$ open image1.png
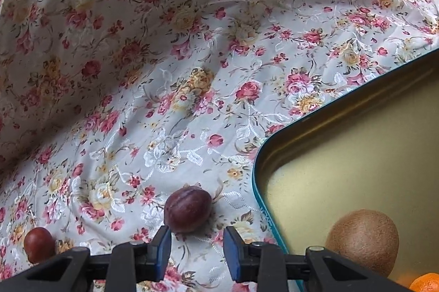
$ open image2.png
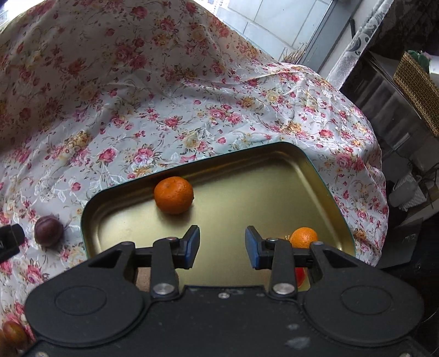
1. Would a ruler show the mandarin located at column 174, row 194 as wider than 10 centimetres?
Nope.
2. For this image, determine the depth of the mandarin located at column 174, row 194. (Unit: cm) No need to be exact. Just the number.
20
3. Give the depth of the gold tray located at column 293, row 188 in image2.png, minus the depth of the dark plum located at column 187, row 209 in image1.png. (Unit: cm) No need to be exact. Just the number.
10
